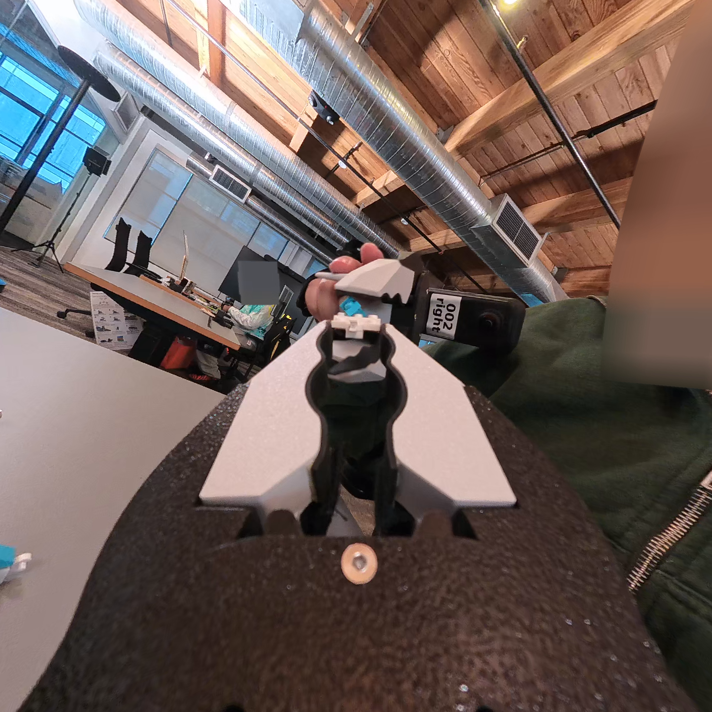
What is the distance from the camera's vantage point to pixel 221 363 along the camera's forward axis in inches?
130.37

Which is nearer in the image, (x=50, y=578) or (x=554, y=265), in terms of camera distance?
(x=50, y=578)

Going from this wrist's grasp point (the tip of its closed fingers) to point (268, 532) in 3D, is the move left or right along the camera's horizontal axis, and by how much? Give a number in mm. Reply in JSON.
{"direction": "left", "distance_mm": 17}

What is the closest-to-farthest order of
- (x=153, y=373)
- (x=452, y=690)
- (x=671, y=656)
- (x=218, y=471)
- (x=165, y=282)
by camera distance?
(x=452, y=690)
(x=218, y=471)
(x=671, y=656)
(x=153, y=373)
(x=165, y=282)

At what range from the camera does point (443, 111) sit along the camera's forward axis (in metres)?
2.912

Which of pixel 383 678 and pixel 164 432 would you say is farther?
pixel 164 432

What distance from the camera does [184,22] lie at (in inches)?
137.87

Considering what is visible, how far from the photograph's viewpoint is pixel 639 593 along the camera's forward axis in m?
0.141

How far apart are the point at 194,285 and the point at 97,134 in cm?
433.6

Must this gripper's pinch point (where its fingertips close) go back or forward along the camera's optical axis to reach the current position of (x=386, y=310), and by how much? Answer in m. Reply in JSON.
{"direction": "forward", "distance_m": 0.088}

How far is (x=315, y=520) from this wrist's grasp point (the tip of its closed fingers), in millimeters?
195

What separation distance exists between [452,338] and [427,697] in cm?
25.4

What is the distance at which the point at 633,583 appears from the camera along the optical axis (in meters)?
0.144

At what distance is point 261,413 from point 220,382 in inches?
126.40

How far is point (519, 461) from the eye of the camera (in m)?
0.071

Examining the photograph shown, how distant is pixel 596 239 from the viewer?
3.375 meters

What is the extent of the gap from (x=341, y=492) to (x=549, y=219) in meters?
3.815

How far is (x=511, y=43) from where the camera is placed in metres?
1.686

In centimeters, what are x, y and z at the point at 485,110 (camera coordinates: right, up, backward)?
(112.0, 211.4, -257.4)

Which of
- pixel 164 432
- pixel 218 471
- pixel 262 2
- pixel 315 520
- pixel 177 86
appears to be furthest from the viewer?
pixel 177 86

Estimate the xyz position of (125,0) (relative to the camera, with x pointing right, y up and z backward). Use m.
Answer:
(-2.804, 4.320, -3.634)

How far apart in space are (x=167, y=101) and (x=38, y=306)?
10.984 ft

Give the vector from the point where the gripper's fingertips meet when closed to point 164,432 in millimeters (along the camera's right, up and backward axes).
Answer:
(-196, -93, -153)

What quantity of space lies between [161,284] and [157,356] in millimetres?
608

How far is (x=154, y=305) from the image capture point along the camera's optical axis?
1376 mm

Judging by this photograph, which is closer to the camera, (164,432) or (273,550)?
(273,550)

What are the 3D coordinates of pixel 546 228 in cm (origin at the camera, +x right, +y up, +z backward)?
(210.5, 140.7, -330.8)
